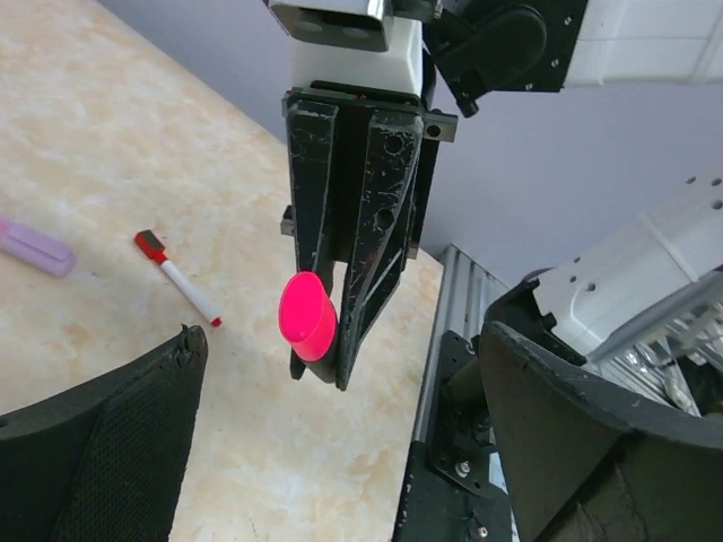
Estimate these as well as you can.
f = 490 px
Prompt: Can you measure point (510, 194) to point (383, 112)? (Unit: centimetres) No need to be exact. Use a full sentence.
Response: A string stretched from point (510, 194) to point (383, 112) would measure 56cm.

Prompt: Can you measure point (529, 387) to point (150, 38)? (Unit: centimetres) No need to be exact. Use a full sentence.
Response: A string stretched from point (529, 387) to point (150, 38) would measure 79cm.

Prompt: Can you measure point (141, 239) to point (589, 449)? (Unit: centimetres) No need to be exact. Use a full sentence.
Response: A string stretched from point (141, 239) to point (589, 449) would measure 40cm.

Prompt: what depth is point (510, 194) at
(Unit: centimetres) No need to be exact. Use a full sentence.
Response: From the viewpoint of this photo, point (510, 194) is 72cm away.

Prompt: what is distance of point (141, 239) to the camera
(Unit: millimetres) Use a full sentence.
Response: Along the camera's viewing axis, point (141, 239) is 405mm out.

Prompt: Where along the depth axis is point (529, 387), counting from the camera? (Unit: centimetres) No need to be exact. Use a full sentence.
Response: Point (529, 387) is at a depth of 11cm.

